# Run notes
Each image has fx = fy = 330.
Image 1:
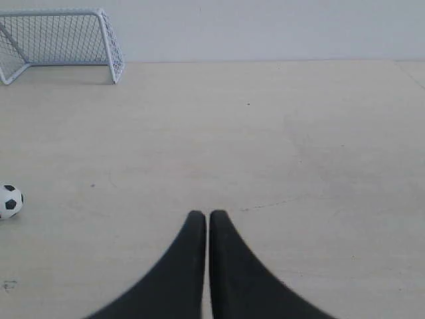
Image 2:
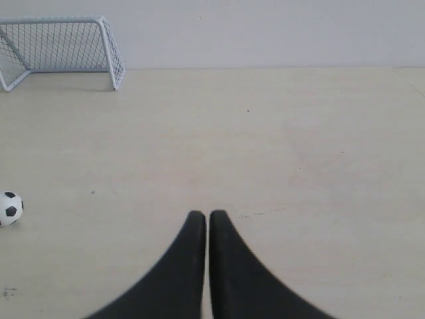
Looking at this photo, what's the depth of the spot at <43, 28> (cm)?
About 58.8 centimeters.
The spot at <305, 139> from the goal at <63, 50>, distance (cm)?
About 47.2 centimeters.
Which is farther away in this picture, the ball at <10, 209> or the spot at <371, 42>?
The spot at <371, 42>.
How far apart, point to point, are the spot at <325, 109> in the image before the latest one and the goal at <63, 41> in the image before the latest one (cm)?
About 48.3 centimeters.
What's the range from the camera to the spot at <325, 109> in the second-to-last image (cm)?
About 50.2 centimeters.
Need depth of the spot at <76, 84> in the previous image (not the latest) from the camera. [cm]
About 58.4 centimeters.
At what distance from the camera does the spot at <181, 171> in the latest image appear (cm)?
About 40.4 centimeters.
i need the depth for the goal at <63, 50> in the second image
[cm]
About 61.9 centimeters.
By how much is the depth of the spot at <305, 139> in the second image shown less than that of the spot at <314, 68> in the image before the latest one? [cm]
16.8 centimeters.
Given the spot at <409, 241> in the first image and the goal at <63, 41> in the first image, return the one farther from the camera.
The goal at <63, 41> in the first image.
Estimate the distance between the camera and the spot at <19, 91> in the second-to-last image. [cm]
About 56.6 centimeters.
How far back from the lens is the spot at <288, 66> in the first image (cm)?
About 63.5 centimeters.
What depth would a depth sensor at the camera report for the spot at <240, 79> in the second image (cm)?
About 61.6 centimeters.
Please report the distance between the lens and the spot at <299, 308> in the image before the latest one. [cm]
About 6.2 centimeters.
